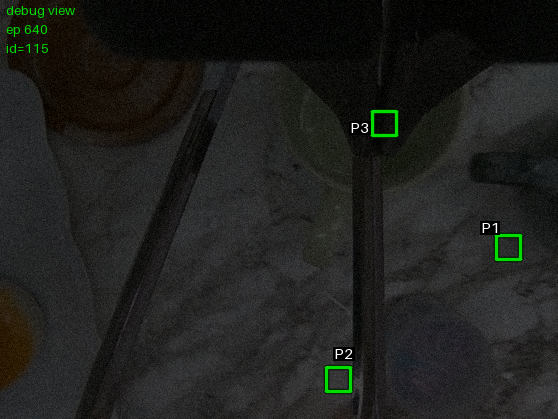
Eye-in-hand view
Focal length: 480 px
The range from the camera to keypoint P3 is 11.1 cm.
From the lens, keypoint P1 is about 29.3 cm away.
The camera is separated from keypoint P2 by 30.7 cm.
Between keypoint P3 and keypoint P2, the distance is 23.5 cm.
